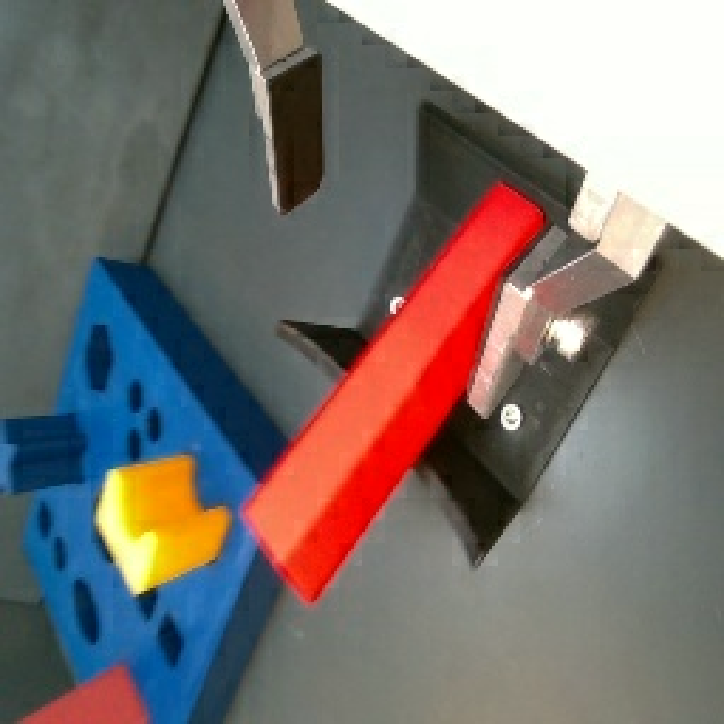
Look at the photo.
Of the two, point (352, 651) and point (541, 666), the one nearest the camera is point (541, 666).
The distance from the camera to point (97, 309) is 0.345 metres.
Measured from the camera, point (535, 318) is 0.107 metres away.
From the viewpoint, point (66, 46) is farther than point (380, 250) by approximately 0.054 metres.
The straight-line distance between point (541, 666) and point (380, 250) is 0.190 metres.
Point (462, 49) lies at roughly 0.076 metres from the camera.
